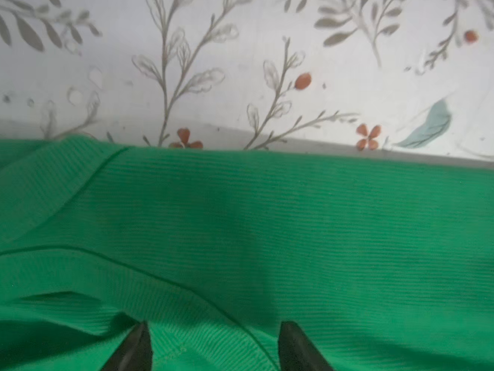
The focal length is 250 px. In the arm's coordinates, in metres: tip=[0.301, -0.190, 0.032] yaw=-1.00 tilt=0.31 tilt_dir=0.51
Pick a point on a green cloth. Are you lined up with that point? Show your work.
Green cloth: at (432, 269)
Going straight down, the gripper lands at: (215, 321)
Gap right in the picture ≈ 0.098 m
Gap up in the picture ≈ 0.016 m
Picture right, in the arm's axes = (cos(yaw), sin(yaw)) = (cos(-1.00), sin(-1.00)) = (0.540, -0.841)
Picture up, in the arm's axes = (-sin(yaw), cos(yaw)) = (0.841, 0.540)
Move = gap right × picture right + gap up × picture up = 0.098 × (0.540, -0.841) + 0.016 × (0.841, 0.540) = (0.066, -0.074) m
Target = tip + move = (0.301, -0.190) + (0.066, -0.074) = (0.367, -0.264) m
Length of the move = √(0.066² + (-0.074)²) = 0.099 m
Lined up (within 0.02 m)? 0.099 ≥ 0.02, so no
